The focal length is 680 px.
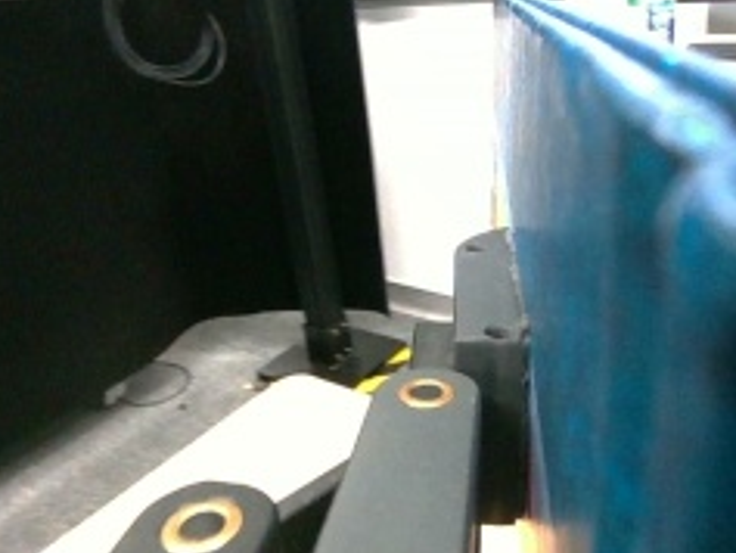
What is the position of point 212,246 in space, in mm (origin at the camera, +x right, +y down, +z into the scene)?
(-394, -80, 1849)

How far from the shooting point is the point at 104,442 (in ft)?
5.844

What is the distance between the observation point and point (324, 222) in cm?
175.4

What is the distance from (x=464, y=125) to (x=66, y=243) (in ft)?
3.114

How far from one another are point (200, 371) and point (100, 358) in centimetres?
34.8

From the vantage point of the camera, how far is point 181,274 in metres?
1.807

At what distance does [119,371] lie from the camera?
1.767m

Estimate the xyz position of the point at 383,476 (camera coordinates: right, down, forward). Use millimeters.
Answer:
(2, 20, 68)

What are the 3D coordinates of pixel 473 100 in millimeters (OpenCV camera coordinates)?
(268, -443, 1663)

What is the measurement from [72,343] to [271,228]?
52.2 centimetres

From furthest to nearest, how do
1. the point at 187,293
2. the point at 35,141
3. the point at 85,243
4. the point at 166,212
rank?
the point at 187,293 > the point at 166,212 > the point at 85,243 > the point at 35,141

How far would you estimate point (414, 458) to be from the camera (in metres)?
0.070

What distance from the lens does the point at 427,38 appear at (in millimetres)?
1669

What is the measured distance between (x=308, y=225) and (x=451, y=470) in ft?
5.524

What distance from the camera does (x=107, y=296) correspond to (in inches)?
65.66

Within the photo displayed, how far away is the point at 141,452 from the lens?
172.4 centimetres

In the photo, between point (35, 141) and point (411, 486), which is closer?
point (411, 486)

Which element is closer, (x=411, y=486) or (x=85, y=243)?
(x=411, y=486)

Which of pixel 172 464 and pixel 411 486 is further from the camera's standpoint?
pixel 172 464

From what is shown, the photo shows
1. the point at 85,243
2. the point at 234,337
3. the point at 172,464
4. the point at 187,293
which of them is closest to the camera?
the point at 172,464

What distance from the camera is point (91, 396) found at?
1.725 metres

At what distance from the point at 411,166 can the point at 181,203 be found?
0.606m

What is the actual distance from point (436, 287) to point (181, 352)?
774 mm
